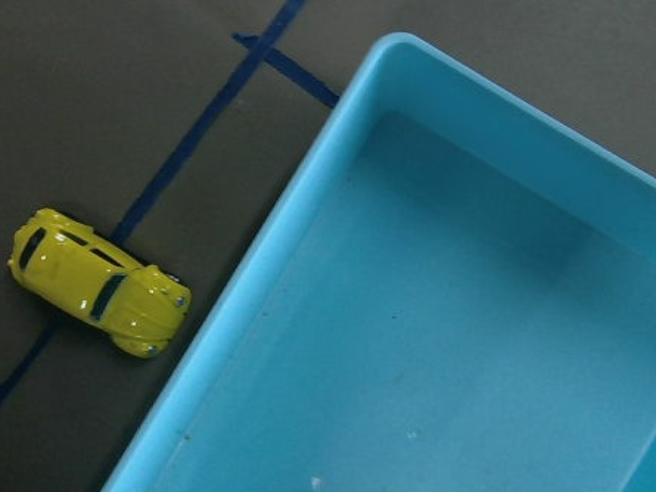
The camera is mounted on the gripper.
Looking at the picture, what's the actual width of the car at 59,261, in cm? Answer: 4.3
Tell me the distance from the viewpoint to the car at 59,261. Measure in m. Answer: 0.364
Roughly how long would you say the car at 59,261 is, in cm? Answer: 10.5
